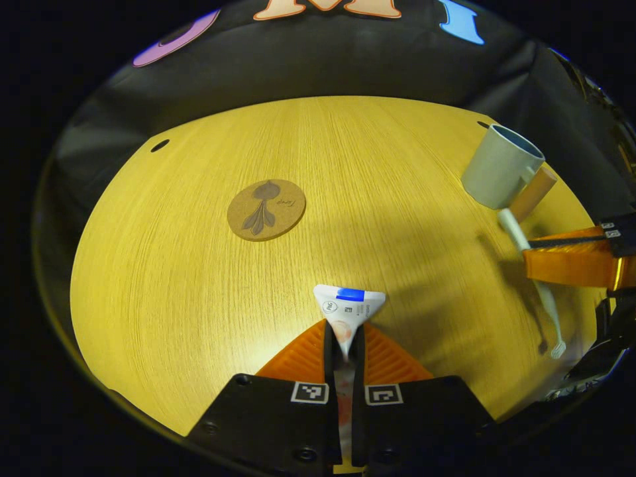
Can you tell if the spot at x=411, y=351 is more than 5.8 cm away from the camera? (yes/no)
yes
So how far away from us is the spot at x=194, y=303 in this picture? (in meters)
about 0.163 m
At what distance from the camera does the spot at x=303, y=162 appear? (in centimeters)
about 25.9 cm
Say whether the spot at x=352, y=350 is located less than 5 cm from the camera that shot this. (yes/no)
no
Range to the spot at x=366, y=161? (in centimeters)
about 25.4 cm
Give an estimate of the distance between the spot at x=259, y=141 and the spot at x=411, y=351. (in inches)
about 14.4 in
